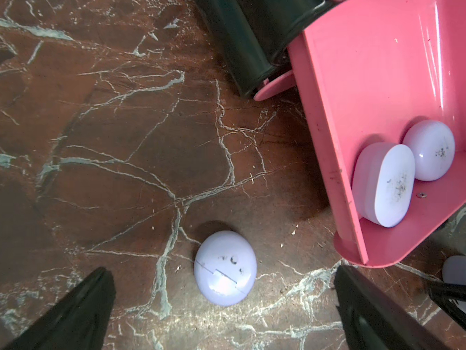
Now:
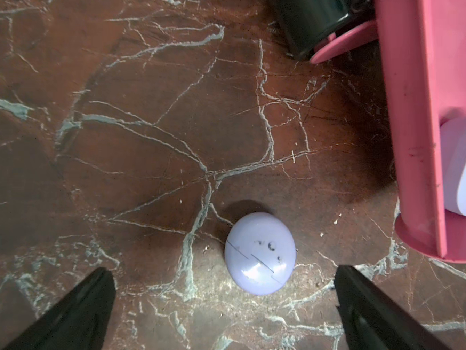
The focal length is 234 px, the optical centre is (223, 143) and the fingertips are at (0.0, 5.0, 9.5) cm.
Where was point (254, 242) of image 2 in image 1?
[218, 258]
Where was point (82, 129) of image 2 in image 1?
[60, 171]
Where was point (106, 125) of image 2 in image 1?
[82, 166]
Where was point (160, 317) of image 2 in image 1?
[138, 337]
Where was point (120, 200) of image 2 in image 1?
[97, 232]
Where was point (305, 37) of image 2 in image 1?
[247, 81]
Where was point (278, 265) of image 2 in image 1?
[241, 276]
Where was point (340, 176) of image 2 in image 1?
[294, 191]
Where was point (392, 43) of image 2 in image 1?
[305, 88]
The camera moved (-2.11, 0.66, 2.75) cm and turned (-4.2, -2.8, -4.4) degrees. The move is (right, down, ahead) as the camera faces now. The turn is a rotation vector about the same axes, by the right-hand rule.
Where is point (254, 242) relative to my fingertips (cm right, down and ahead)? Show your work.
Same point in image 1: (218, 258)
Lens distortion: small
Without the rotation = (218, 258) rotated by (4.2, 2.8, 4.4) degrees = (222, 237)
Parallax in x = 222 - 254 = -32 px
Pixels from centre = 222 - 223 = -1 px
Depth = (focal length * move right - pixels from centre * move ahead) / parallax = (234 * (-2.11) - (-1) * 2.75) / (-32) = (-493.74 - (-2.75)) / (-32) = -490.99 / (-32) = 15.3 cm
Right of the camera ≈ 2.0 cm
Down from the camera ≈ 6.1 cm
Offset = (right, down, depth) - fingertips = (2.0, 6.1, 15.3) - (0.0, 5.0, 9.5) = (2.0, 1.1, 5.8) cm
Is that point where the fingertips would close? no
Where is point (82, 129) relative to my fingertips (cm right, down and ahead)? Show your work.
Same point in image 1: (60, 171)
Lens distortion: small, but non-square pixels can throw off triangulation
Estimated depth ≈ 16.1 cm
Right of the camera = (x - centre x) * depth / focal length = (82 - 223) * 16.1 / 234 = -9.7 cm
Down from the camera = (y - centre y) * depth / focal length = (129 - 143) * 16.1 / 234 = -1.0 cm
Offset = (right, down, depth) - fingertips = (-9.7, -1.0, 16.1) - (0.0, 5.0, 9.5) = (-9.7, -6.0, 6.6) cm
Is that point where the fingertips would close? no
